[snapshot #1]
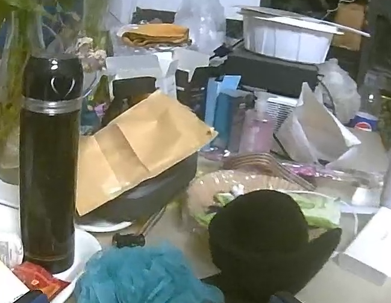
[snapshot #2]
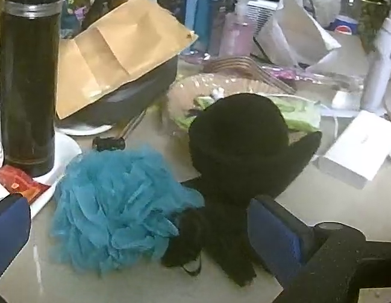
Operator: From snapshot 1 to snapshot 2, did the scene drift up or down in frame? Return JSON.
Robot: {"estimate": "up"}
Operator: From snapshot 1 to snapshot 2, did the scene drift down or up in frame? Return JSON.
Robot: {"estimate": "up"}
